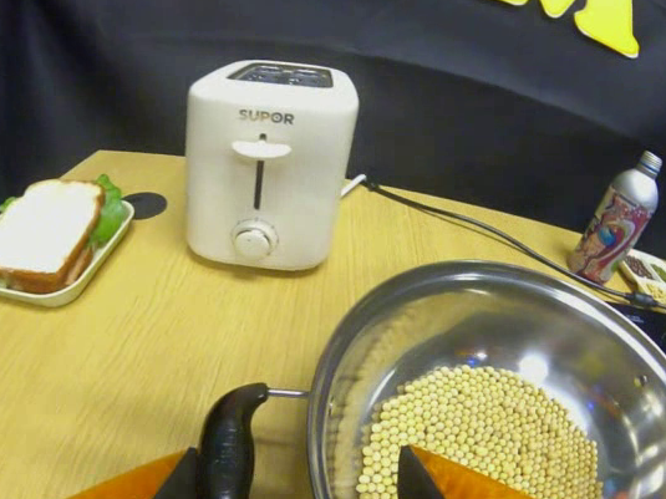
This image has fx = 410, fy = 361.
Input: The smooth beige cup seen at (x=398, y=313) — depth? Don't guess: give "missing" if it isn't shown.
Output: missing
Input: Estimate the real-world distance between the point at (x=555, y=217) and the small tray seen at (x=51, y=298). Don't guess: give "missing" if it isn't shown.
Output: 75.0 centimeters
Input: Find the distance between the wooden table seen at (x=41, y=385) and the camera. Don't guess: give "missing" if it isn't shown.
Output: 18.2 centimeters
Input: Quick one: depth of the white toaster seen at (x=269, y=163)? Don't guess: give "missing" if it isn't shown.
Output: 25.6 centimeters
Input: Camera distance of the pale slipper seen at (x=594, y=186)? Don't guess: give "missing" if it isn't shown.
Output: missing
